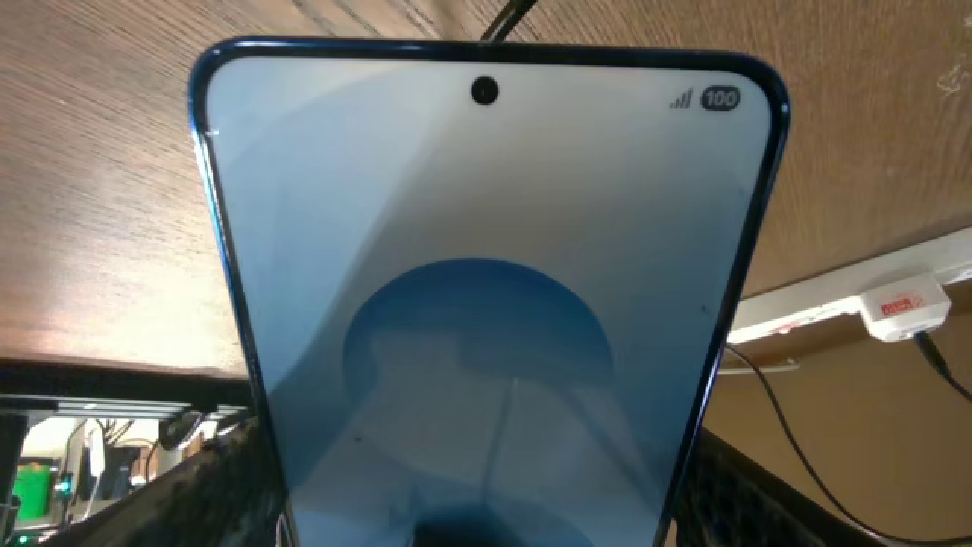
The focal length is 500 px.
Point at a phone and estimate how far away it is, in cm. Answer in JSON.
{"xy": [488, 202], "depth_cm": 6.6}
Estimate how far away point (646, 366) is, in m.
0.076
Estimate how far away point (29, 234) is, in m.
0.196
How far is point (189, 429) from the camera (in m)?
0.391
